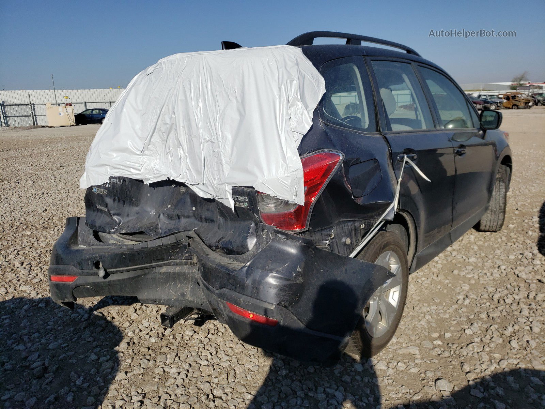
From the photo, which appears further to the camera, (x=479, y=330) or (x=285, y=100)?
(x=479, y=330)

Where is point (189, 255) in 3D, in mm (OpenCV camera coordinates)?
(-470, 292, 2334)

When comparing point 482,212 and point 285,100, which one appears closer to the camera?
point 285,100

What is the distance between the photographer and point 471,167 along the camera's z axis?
3.66 m

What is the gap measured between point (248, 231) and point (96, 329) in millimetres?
1729

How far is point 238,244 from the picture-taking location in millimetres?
2189

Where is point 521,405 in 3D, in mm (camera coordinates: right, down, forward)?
(1373, 1108, 2264)

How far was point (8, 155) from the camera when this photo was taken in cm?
1346

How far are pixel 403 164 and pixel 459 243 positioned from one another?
2545 mm

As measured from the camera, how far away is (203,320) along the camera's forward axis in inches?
106

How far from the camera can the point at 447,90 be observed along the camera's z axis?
374 cm

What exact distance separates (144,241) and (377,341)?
1.58m

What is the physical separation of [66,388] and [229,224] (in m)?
1.42

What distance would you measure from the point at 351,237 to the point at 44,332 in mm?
2408

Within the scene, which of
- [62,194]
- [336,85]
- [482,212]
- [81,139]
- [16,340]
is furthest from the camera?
[81,139]

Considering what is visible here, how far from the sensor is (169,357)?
2750mm

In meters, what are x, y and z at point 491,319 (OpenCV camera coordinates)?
(1.67, 0.88, 3.13)

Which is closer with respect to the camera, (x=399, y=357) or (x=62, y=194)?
(x=399, y=357)

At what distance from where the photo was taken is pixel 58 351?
2.84 m

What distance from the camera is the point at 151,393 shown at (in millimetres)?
2414

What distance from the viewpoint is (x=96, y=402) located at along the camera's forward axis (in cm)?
236

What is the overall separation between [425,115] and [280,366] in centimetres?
219

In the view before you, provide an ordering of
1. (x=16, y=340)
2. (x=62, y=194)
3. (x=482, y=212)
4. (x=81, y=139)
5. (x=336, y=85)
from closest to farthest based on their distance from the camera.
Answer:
1. (x=336, y=85)
2. (x=16, y=340)
3. (x=482, y=212)
4. (x=62, y=194)
5. (x=81, y=139)
